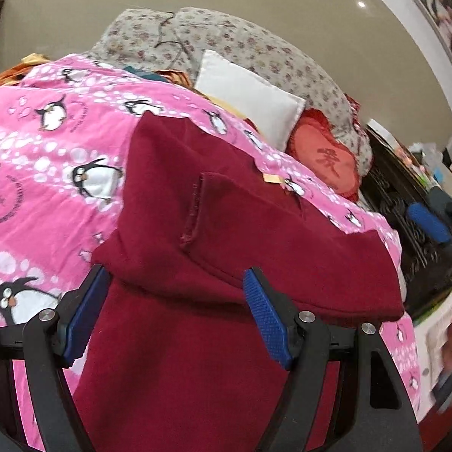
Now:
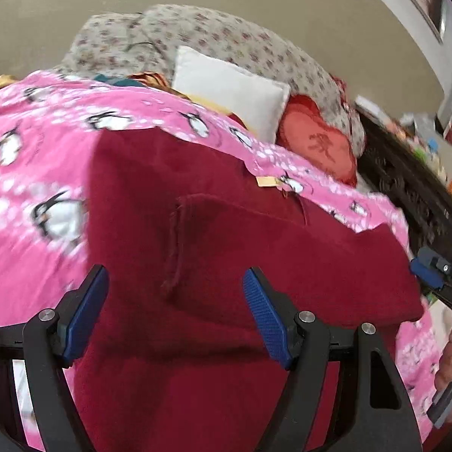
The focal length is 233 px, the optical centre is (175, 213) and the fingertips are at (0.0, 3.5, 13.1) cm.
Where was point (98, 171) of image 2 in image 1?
[137, 145]
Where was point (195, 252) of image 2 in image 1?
[209, 220]
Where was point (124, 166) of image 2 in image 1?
[159, 144]
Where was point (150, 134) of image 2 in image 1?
[181, 123]
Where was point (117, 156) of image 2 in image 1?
[155, 136]
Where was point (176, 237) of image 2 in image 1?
[196, 203]
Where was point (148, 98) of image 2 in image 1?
[177, 93]
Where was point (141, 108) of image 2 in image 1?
[171, 101]
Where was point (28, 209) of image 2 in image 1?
[68, 169]
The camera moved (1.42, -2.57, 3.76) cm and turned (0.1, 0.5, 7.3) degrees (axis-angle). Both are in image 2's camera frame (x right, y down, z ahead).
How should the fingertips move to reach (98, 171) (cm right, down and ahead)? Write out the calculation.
Match in image 1: (137, 145)
Lens distortion: too large to triangulate
Depth by eye ≈ 16.9 cm
Right of the camera ≈ -5.8 cm
Down from the camera ≈ -3.2 cm
From the fingertips = (right, down, depth) - fingertips = (-5.8, -3.2, 16.9) - (0.0, 3.5, 13.1) = (-5.8, -6.7, 3.8) cm
Between the fingers? no
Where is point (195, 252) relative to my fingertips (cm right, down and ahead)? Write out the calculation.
Match in image 1: (209, 220)
Lens distortion: small
Corrected for the turn = (209, 220) rotated by (-0.1, -0.5, -7.3) degrees = (208, 216)
Parallax in y = 216 - 252 = -36 px
Pixels from centre = 216 - 213 = 3 px
Depth = (focal length · move down - pixels from centre · move ahead) / parallax = (233 · (-2.57) - 3 · 3.76) / (-36) = (-598.81 - 11.28) / (-36) = -610.09 / (-36) = 16.9 cm
Right of the camera = (x - centre x) · depth / focal length = (195 - 175) · 16.9 / 233 = 1.5 cm
Down from the camera = (y - centre y) · depth / focal length = (252 - 213) · 16.9 / 233 = 2.8 cm
From the fingertips = (right, down, depth) - fingertips = (1.5, 2.8, 16.9) - (0.0, 3.5, 13.1) = (1.5, -0.7, 3.8) cm
Between the fingers? no
